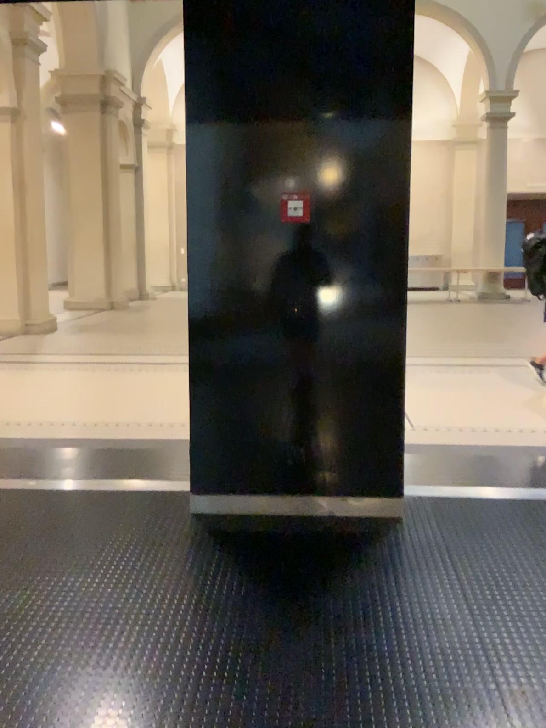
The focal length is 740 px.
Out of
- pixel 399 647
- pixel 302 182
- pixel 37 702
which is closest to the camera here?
pixel 37 702

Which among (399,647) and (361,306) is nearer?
(399,647)

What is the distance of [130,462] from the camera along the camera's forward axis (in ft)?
15.0

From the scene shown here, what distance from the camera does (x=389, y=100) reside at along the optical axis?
324 centimetres

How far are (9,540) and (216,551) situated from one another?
0.92 metres

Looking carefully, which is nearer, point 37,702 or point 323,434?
point 37,702

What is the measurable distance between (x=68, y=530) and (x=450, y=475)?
82.1 inches

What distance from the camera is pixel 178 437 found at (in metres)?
4.71

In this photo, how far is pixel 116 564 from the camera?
3095 mm

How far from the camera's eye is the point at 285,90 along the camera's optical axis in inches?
128

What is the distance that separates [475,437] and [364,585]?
206 cm

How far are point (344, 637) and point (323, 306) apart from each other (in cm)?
145

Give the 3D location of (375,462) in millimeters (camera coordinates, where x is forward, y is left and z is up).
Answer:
(3505, -481, -460)

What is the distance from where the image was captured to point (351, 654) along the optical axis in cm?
250

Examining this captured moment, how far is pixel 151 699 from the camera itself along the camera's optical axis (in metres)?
2.27

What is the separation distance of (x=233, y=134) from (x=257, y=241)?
1.62 ft

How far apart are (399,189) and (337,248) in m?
0.38

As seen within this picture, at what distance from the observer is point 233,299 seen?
3.41 metres

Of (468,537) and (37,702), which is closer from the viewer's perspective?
(37,702)

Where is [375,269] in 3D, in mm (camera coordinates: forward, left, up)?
(3364, -467, 435)

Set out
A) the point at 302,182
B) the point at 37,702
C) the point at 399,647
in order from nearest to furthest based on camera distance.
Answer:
1. the point at 37,702
2. the point at 399,647
3. the point at 302,182

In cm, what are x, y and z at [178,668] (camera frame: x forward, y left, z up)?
(241, 30, -98)

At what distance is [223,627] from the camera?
8.71 feet
